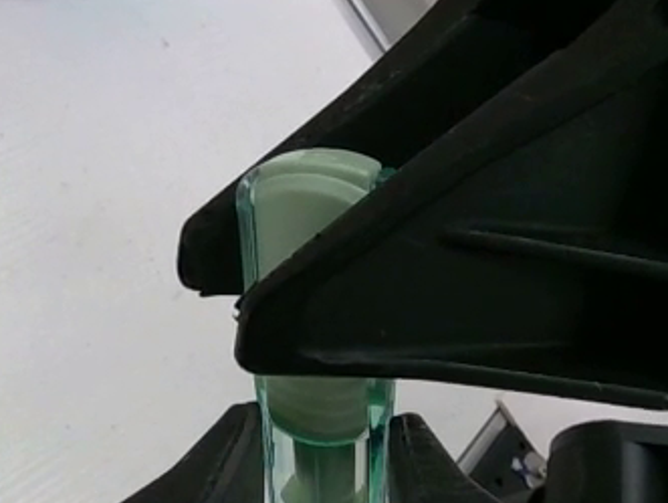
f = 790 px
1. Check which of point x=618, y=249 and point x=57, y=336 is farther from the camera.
point x=57, y=336
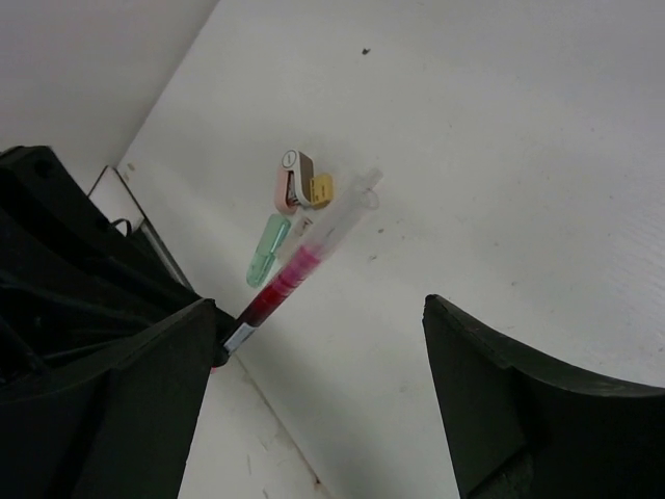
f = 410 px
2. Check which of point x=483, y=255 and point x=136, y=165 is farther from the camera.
point x=136, y=165
